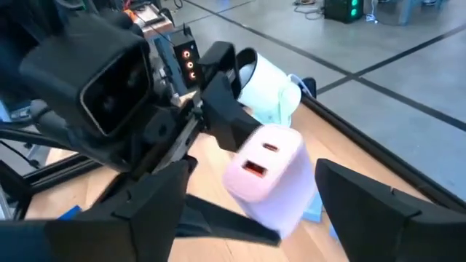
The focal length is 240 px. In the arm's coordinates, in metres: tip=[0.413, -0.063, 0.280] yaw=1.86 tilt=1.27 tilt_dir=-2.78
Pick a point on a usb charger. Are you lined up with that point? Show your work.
Usb charger: pixel (271, 178)
Going straight down, the gripper lands at: (255, 169)
Offset right in the image ≈ 0.007 m
Offset up in the image ≈ -0.008 m
Image right, in the arm's axes = (cos(yaw), sin(yaw)) = (cos(1.86), sin(1.86)) = (-0.285, 0.958)
Image up, in the arm's axes = (-sin(yaw), cos(yaw)) = (-0.958, -0.285)
Move = offset right × image right + offset up × image up = 0.007 × (-0.285, 0.958) + (-0.008) × (-0.958, -0.285) = (0.006, 0.009) m
Goal = tip + move = (0.413, -0.063) + (0.006, 0.009) = (0.419, -0.054) m
Distance to move = √(0.006² + 0.009²) = 0.011 m
Lined up (within 0.02 m)? 0.011 < 0.02, so yes
